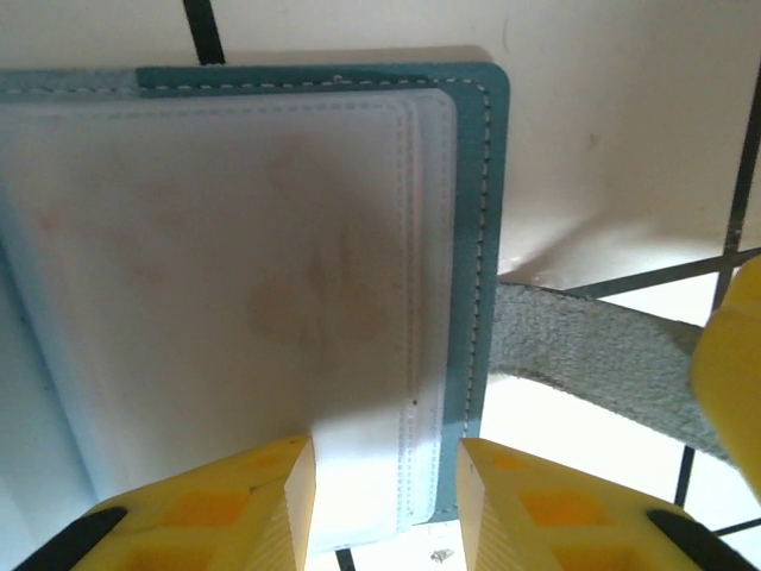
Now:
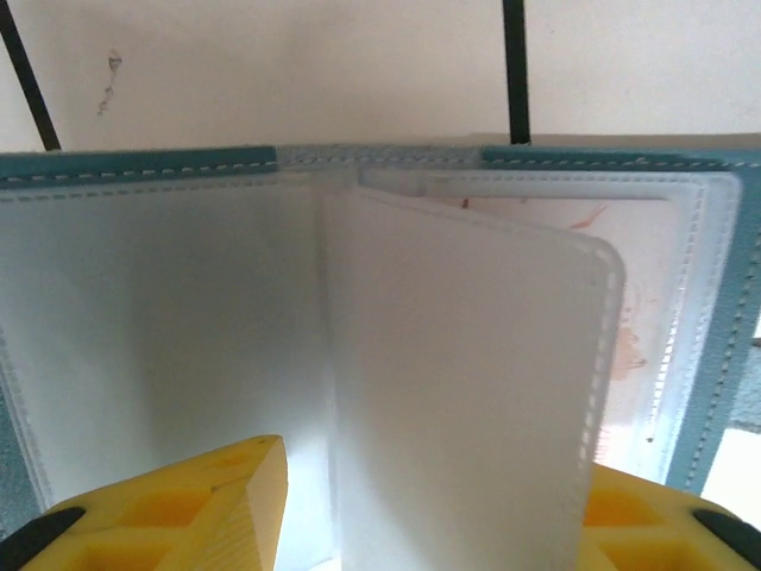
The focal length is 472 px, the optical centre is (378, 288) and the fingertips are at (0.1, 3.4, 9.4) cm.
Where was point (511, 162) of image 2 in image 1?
[180, 88]
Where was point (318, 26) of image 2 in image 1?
out of view
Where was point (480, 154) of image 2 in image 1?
[136, 79]
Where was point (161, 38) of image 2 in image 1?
out of view
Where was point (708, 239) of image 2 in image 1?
[430, 171]
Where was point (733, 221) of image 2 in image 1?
[451, 148]
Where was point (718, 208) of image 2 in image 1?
[434, 133]
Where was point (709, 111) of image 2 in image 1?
[426, 21]
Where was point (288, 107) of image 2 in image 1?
out of view
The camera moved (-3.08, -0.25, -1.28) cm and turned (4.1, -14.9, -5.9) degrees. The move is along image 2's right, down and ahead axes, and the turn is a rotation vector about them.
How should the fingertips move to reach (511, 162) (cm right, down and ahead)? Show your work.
In image 1: (180, 88)
Lens distortion: small
Corrected for the turn = (180, 88) rotated by (-4.1, 14.9, 5.9) degrees = (333, 127)
Disparity in x = 333 - 511 = -178 px
Pixels from centre = 333 - 378 = -45 px
Depth = (focal length * move right - pixels from centre * move ahead) / disparity = (472 * (-3.08) - (-45) * (-1.28)) / (-178) = (-1453.76 - 57.6) / (-178) = -1511.36 / (-178) = 8.5 cm
Right of the camera = (x - centre x) * depth / focal length = (511 - 378) * 8.5 / 472 = 2.4 cm
Down from the camera = (y - centre y) * depth / focal length = (162 - 288) * 8.5 / 472 = -2.3 cm
Offset = (right, down, depth) - fingertips = (2.4, -2.3, 8.5) - (0.1, 3.4, 9.4) = (2.3, -5.7, -0.9) cm
Would closing now pinch that exact spot? no
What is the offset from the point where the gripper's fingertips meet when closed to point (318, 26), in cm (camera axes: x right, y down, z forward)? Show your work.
In image 1: out of view, so can't triangulate
Estimated depth ≈ 9.0 cm
Right of the camera = (x - centre x) * depth / focal length = (318 - 378) * 9.0 / 472 = -1.1 cm
Down from the camera = (y - centre y) * depth / focal length = (26 - 288) * 9.0 / 472 = -5.0 cm
Offset = (right, down, depth) - fingertips = (-1.1, -5.0, 9.0) - (0.1, 3.4, 9.4) = (-1.2, -8.4, -0.4) cm
Would closing now pinch that exact spot? no
